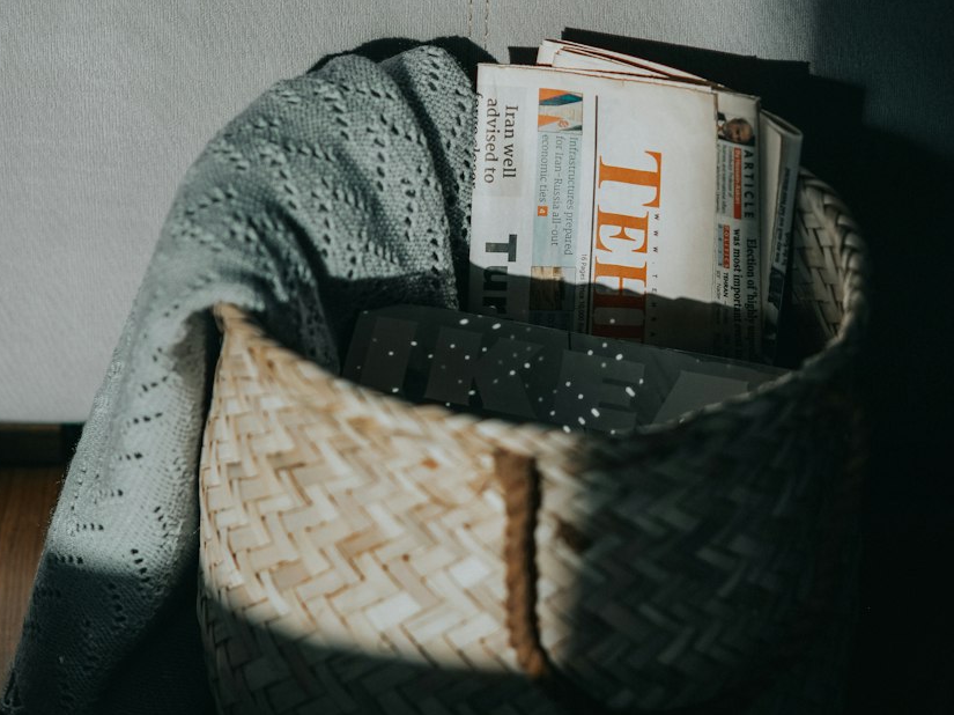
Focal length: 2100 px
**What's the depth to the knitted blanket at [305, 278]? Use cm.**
122.4

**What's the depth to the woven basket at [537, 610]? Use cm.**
110.5

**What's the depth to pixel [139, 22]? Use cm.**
140.0

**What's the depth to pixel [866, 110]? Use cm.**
142.0

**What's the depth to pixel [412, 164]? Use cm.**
130.7

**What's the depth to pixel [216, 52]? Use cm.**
140.8

